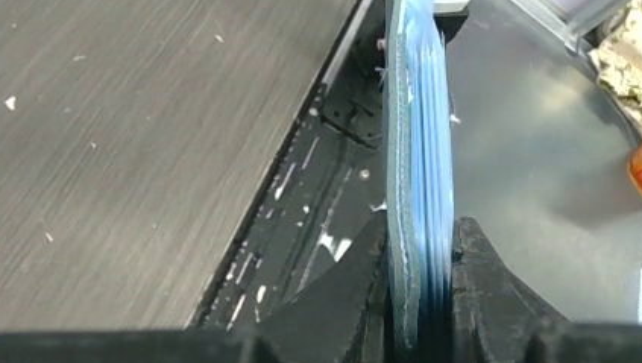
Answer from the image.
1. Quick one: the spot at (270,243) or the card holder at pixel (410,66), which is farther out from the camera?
the spot at (270,243)
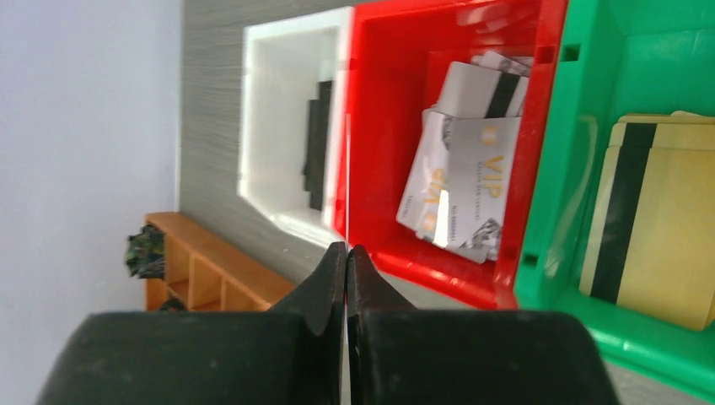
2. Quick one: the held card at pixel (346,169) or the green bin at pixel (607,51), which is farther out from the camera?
the held card
